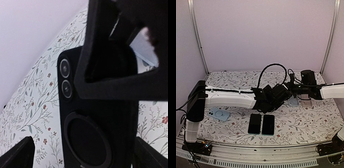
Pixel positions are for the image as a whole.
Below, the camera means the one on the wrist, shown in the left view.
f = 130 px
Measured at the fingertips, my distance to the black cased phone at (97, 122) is 2.8 cm.
